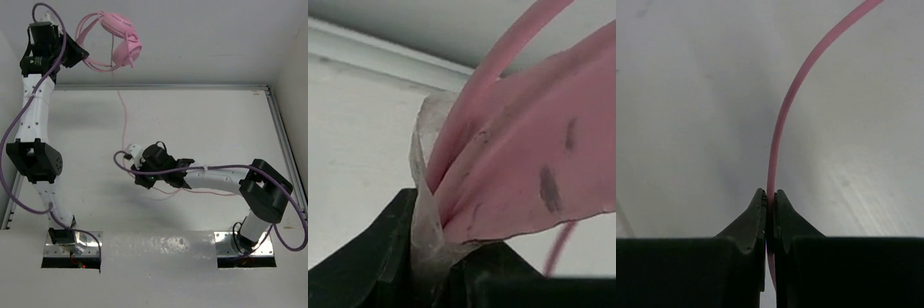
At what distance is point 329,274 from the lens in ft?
0.274

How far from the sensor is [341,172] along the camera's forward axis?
0.515 m

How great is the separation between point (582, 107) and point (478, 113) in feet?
0.076

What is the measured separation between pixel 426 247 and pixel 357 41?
0.503 metres

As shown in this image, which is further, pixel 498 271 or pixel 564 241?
pixel 564 241

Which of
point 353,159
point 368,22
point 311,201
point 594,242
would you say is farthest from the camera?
point 594,242

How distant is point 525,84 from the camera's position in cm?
10.7

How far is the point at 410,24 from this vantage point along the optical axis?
0.588 meters

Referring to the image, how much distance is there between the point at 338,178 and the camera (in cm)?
51.1

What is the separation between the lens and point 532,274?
0.082m

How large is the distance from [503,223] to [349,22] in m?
0.530

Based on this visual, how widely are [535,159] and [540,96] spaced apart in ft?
0.045

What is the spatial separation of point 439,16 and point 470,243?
19.82 inches

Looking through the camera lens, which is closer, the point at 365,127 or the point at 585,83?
the point at 585,83

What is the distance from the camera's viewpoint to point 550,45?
63.0 centimetres

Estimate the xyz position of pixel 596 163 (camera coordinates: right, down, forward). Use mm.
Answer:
(26, 2, 96)

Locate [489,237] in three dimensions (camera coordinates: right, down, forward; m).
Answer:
(0.005, 0.016, 0.098)

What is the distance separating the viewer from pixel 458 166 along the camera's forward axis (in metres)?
0.105

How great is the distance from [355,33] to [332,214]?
212 millimetres

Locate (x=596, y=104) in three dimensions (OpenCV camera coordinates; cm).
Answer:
(2.7, -1.0, 10.0)

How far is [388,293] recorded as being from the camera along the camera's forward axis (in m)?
0.079

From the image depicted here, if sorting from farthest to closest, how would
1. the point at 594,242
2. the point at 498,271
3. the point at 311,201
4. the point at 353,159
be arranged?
the point at 594,242, the point at 353,159, the point at 311,201, the point at 498,271

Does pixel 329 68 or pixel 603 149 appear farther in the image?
pixel 329 68
